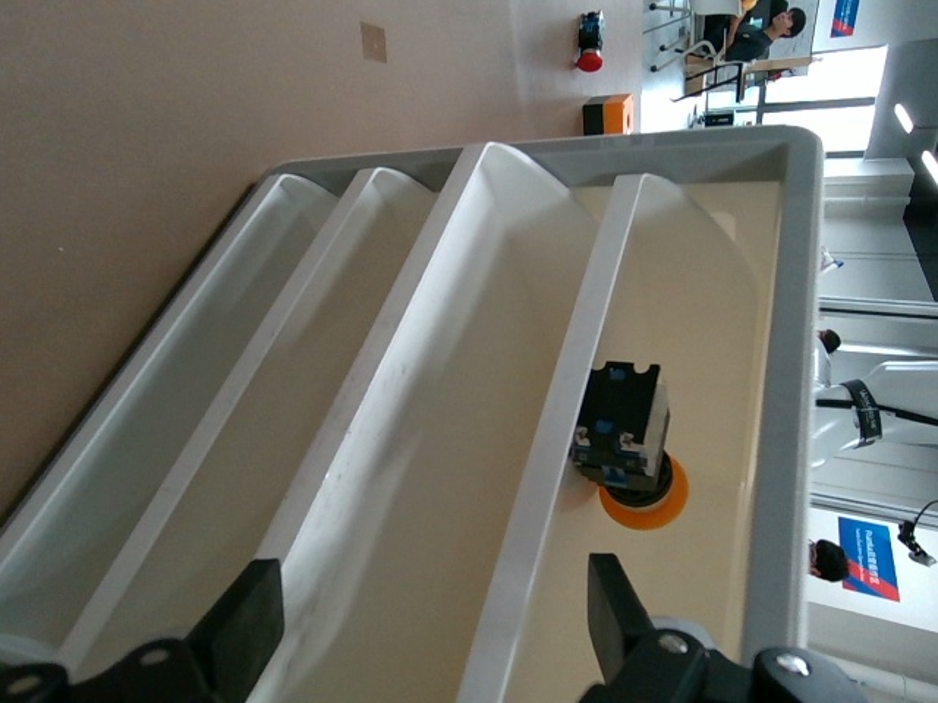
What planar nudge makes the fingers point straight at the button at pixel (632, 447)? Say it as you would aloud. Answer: six centimetres right; three centimetres up
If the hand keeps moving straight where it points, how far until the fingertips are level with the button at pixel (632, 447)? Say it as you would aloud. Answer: three centimetres
